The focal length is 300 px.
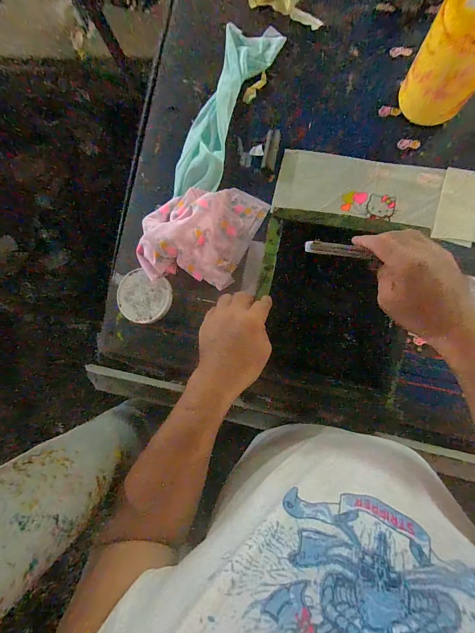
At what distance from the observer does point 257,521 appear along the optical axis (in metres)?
0.274

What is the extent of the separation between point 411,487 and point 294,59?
25.96 inches

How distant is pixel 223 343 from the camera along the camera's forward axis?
0.363 meters

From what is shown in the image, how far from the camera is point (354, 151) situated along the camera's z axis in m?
0.490

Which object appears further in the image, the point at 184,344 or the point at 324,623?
the point at 184,344

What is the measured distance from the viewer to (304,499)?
11.45 inches

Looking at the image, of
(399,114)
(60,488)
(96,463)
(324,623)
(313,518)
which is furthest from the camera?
(399,114)

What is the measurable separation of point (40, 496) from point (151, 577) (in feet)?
0.425

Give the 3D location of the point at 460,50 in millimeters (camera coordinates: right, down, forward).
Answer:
(266, -317, 353)

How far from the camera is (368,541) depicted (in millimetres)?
256

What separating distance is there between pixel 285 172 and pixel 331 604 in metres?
0.534

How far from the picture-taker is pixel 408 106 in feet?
1.476

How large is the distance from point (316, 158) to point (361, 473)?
18.44 inches

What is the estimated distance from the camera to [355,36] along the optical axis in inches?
19.77

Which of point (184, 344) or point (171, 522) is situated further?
point (184, 344)

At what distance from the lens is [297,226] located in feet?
1.496

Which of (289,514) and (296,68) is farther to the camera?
(296,68)

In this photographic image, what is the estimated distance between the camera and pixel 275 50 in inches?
20.07

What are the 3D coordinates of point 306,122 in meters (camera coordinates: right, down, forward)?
(0.118, -0.330, 0.505)

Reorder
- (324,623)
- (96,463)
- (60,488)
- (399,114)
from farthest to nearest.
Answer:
(399,114) → (96,463) → (60,488) → (324,623)

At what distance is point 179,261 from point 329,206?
26.5 centimetres

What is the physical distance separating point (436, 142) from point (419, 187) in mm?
77

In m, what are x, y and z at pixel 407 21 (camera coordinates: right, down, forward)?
(0.281, -0.487, 0.489)
